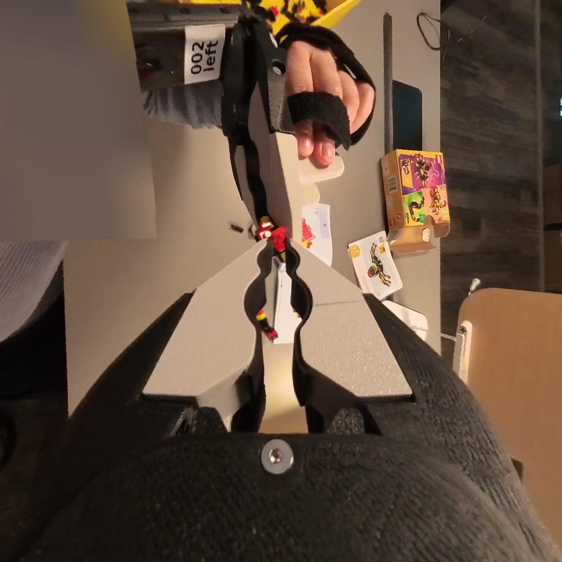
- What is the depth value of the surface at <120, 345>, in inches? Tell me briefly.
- Close to 16.0 inches.
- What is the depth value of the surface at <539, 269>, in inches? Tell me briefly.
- Close to 88.8 inches.
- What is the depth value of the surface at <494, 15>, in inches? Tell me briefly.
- Close to 73.8 inches.
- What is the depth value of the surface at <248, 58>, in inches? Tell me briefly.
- Close to 6.4 inches.
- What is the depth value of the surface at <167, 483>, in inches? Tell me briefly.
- Close to 1.9 inches.
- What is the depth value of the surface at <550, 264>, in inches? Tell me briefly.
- Close to 87.9 inches.
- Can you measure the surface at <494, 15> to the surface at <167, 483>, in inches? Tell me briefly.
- Estimated: 121.3 inches.
